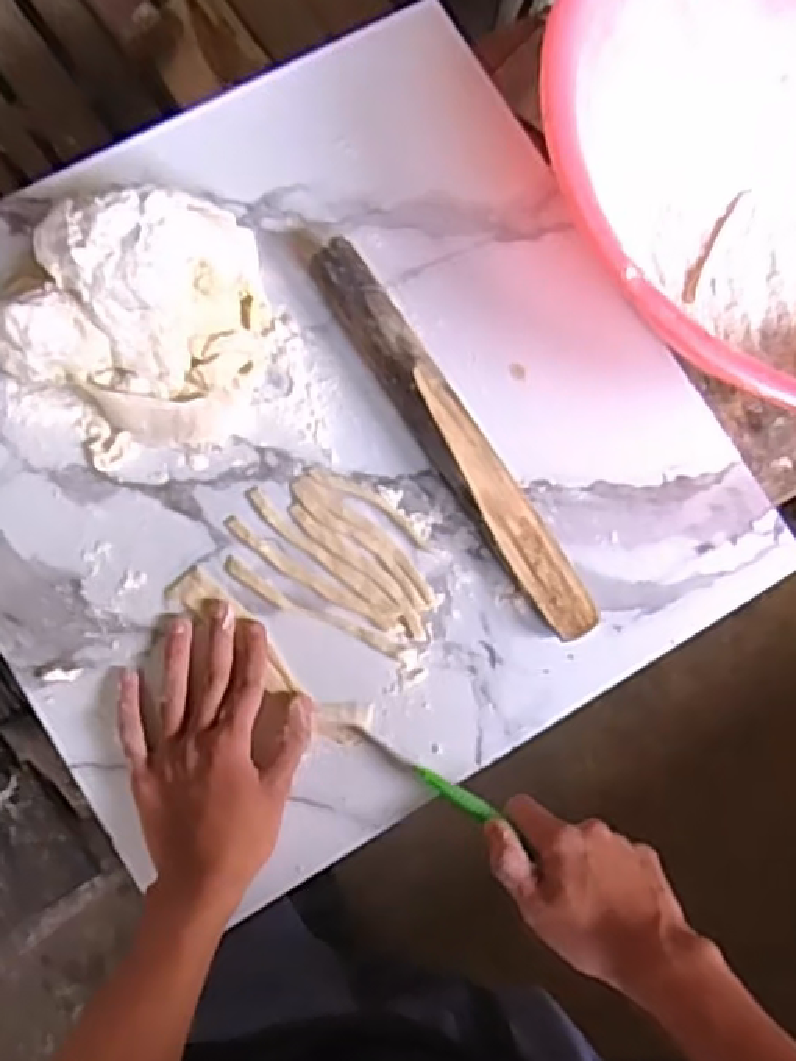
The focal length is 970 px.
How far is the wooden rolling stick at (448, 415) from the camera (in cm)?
63.8
